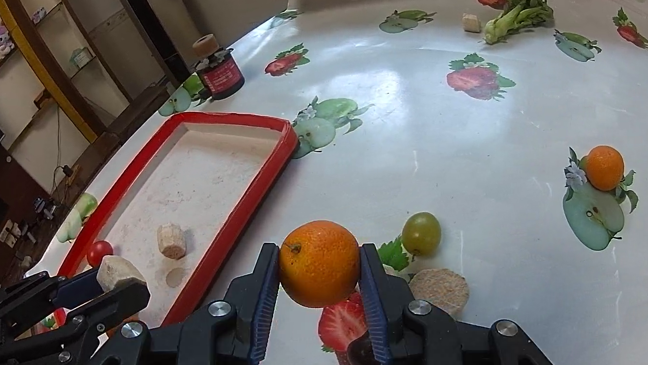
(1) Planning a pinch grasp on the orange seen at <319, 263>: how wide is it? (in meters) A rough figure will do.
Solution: 0.03 meters
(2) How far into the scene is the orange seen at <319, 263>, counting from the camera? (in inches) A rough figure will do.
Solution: 4 inches
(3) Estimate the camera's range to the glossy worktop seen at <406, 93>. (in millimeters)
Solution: 290 millimeters
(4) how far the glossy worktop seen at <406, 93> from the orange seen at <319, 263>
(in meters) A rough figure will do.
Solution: 0.24 meters
